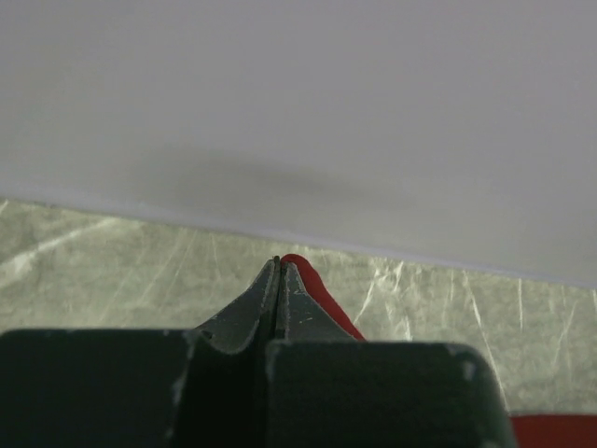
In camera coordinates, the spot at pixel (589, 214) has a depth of 11.9in.
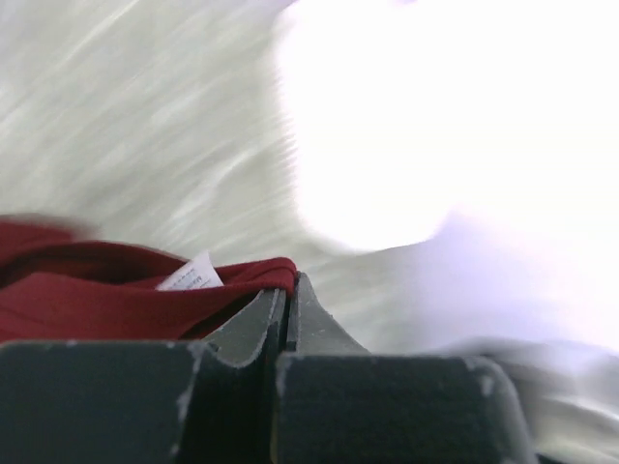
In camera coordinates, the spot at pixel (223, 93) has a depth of 18.3in.
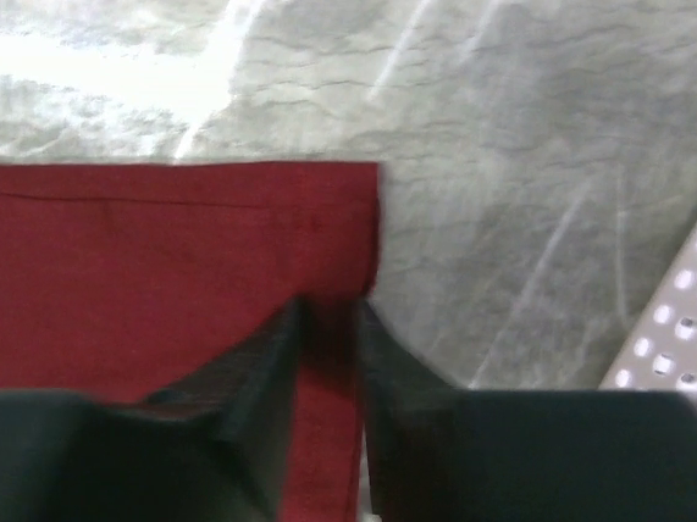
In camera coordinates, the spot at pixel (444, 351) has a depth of 6.3in.
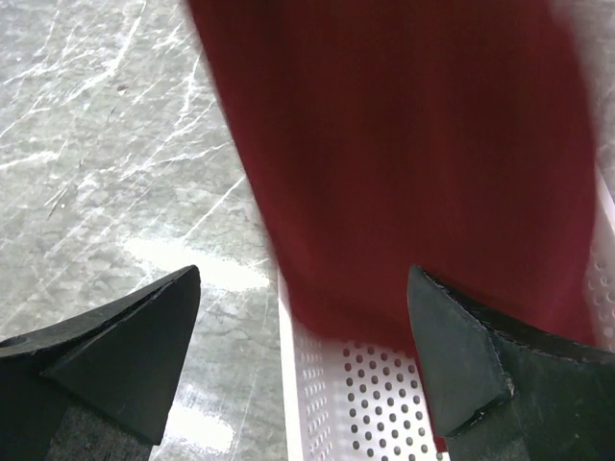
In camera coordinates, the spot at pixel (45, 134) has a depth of 18.0in.
